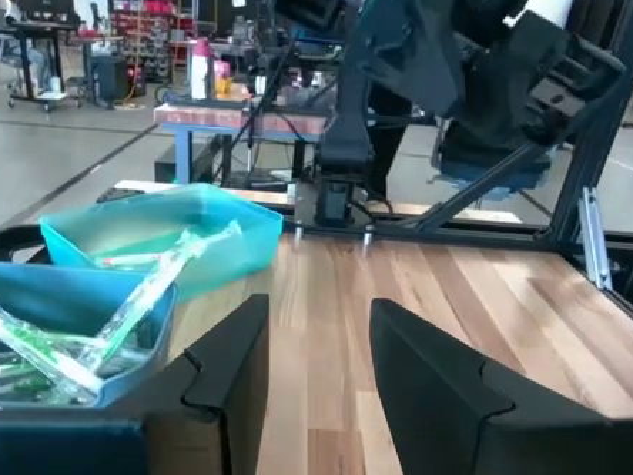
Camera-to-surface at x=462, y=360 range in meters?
0.08

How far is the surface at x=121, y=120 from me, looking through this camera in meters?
5.24

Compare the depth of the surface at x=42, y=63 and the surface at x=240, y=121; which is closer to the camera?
surface at x=240, y=121

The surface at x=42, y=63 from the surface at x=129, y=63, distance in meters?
1.05

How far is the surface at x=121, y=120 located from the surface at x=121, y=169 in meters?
1.75

